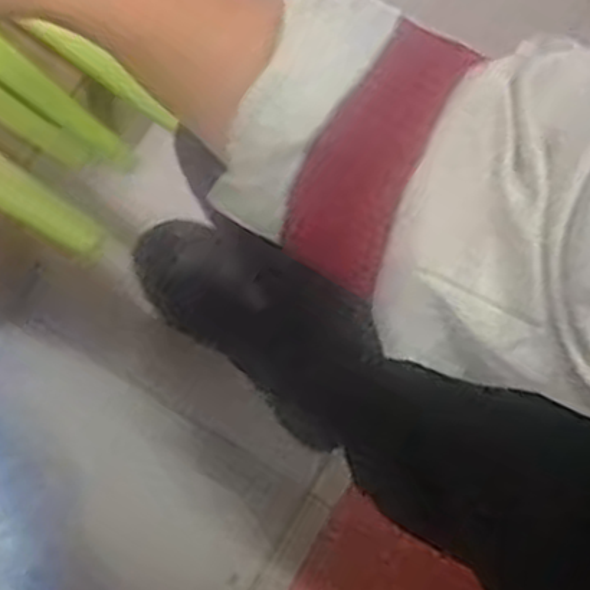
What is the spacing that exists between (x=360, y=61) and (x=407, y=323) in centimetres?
9.3

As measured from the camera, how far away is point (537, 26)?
1097 mm

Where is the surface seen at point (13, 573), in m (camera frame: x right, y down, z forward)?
(-0.131, 0.129, 0.479)

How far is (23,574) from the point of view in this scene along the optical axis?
48.1 centimetres

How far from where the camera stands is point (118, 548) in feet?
2.718

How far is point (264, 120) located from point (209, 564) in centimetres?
55.0

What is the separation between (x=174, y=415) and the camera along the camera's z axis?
851 mm

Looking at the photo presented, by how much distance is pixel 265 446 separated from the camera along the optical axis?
869 mm

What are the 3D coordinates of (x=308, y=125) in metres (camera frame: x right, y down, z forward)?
(0.004, -0.059, 0.366)

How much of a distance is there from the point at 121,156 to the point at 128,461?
300 millimetres

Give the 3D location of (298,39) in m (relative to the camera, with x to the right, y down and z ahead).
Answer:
(0.001, -0.092, 0.374)

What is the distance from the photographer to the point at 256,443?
0.868 meters

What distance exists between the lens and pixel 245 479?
2.787ft

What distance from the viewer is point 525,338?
35.9 cm

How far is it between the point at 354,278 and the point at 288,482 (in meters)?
0.475

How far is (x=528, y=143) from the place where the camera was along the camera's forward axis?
0.350 meters
